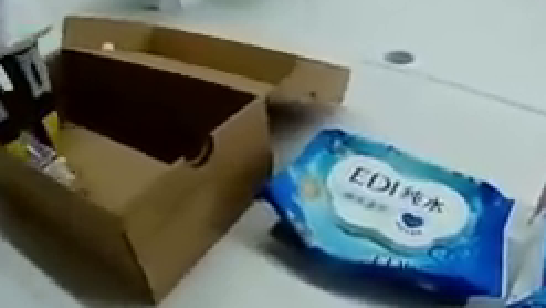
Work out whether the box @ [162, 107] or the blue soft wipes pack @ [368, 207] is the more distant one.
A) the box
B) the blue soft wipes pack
A

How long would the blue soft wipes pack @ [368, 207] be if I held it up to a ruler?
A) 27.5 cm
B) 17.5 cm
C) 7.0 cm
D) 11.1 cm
B

